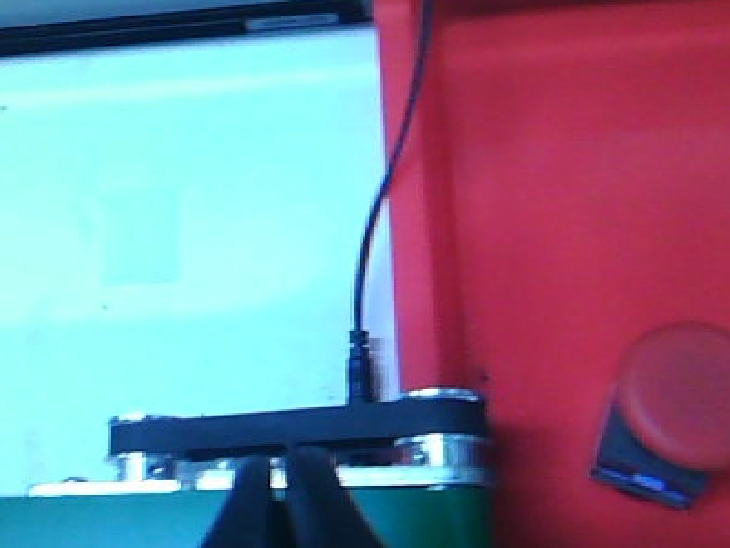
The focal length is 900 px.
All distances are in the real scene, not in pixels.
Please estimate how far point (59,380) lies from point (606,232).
~20.8cm
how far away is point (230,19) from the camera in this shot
Point (230,19) sits about 38.2cm away.
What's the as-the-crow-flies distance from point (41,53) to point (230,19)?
Around 8.7cm, point to point.
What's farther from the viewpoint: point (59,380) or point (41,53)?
Point (41,53) is further away.
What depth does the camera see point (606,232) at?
Point (606,232) sits about 33.4cm away.
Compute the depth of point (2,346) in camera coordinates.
33.6cm, roughly.
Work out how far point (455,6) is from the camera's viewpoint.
Roughly 35.9cm.
